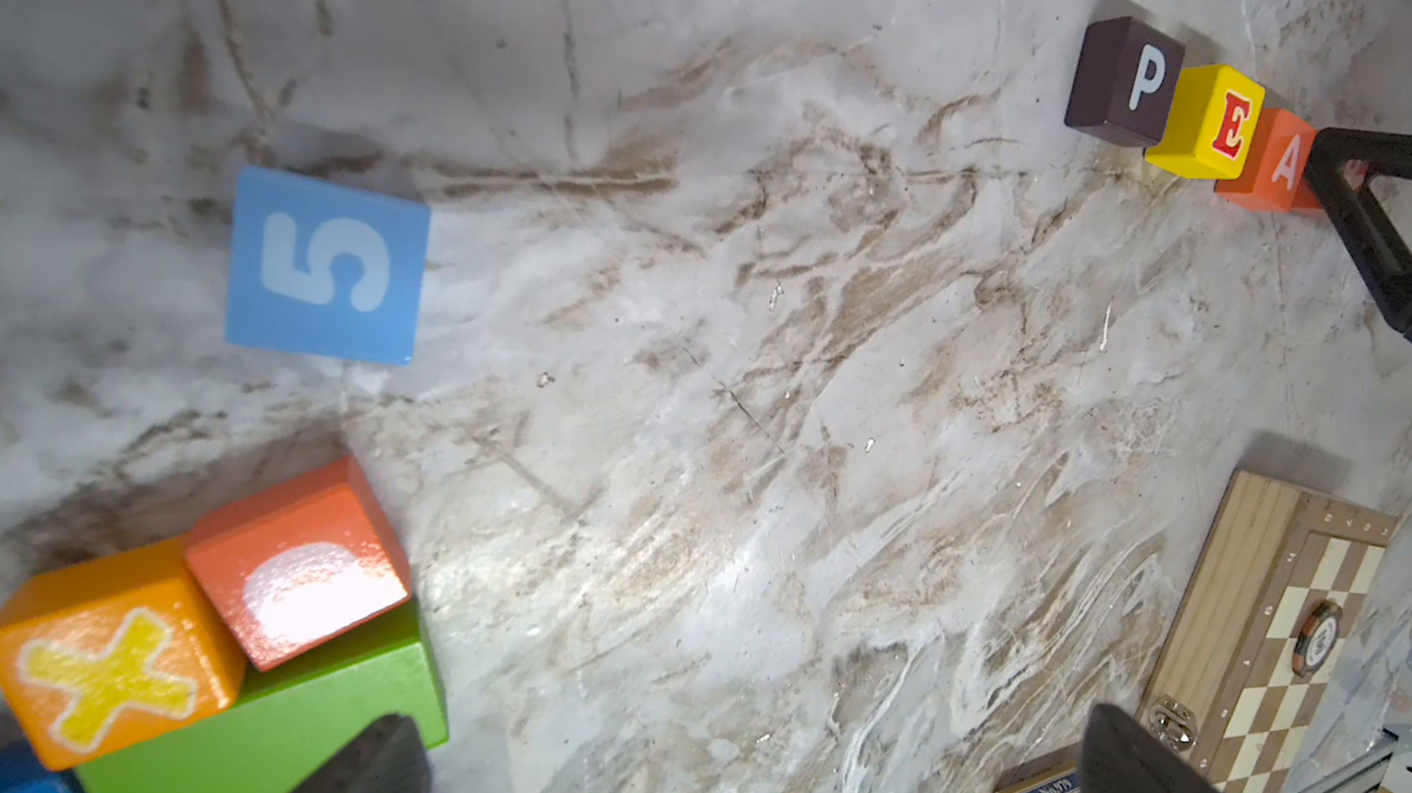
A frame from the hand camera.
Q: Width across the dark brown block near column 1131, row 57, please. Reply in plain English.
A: Around 1.3in across.
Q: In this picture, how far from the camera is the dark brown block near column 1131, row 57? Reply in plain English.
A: It's about 7.9in away.
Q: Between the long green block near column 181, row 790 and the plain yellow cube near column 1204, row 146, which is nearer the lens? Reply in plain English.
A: The long green block sits closer.
